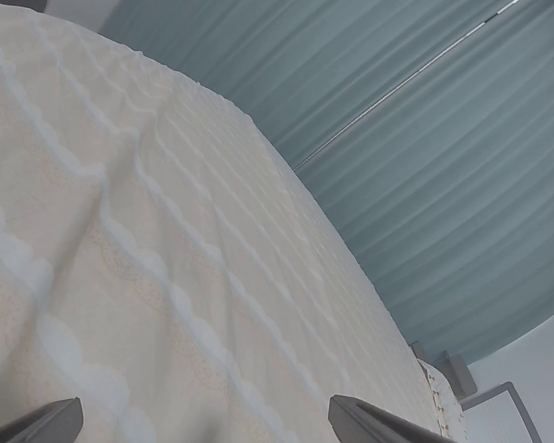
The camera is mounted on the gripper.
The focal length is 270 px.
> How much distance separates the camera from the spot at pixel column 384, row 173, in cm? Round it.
The depth is 147 cm.
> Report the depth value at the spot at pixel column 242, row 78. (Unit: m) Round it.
Its depth is about 1.48 m.
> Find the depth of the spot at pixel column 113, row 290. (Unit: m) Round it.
About 0.12 m.
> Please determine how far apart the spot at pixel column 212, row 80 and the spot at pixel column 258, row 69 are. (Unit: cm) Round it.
approx 27 cm
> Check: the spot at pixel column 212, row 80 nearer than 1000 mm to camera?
No
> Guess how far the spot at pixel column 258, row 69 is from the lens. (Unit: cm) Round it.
Depth: 145 cm.
